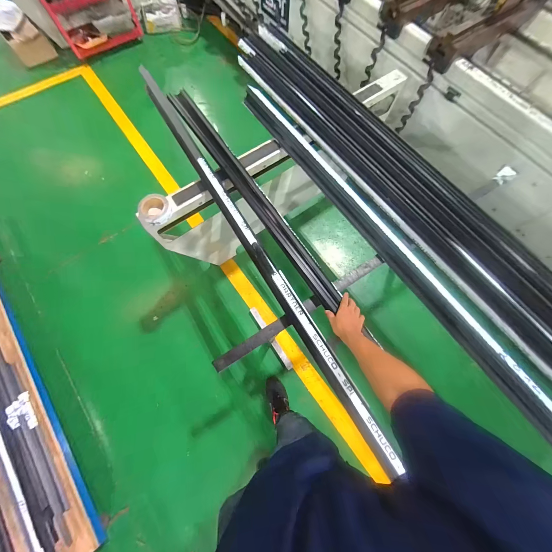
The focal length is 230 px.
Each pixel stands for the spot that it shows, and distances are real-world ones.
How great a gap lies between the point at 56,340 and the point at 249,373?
4.324 feet

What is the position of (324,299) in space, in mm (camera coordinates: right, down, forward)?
(166, 81, 795)

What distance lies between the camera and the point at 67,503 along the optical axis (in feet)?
3.744

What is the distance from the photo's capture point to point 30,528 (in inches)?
43.51

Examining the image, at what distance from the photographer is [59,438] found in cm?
127.5

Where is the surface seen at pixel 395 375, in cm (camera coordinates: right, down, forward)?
(23.9, 20.0, 46.7)

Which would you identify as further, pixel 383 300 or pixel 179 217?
pixel 383 300

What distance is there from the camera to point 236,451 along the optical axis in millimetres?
1333

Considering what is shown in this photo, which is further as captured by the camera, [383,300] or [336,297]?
[383,300]

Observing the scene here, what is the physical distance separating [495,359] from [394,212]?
23.08 inches

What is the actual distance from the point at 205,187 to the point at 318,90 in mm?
776

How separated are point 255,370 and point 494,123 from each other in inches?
74.04

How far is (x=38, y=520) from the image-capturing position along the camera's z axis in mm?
1113

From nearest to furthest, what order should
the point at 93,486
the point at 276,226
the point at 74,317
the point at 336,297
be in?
the point at 336,297 < the point at 276,226 < the point at 93,486 < the point at 74,317

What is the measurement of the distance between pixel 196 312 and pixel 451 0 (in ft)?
8.988

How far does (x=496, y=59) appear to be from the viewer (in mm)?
1571

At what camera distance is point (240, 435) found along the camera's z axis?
1.361m

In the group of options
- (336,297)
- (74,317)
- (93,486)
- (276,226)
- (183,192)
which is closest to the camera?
(336,297)

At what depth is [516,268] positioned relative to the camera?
2.687ft

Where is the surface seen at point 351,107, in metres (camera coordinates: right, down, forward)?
(0.366, -0.818, 1.129)

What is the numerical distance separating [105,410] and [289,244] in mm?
1584

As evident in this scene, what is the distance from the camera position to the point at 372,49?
59.48 inches
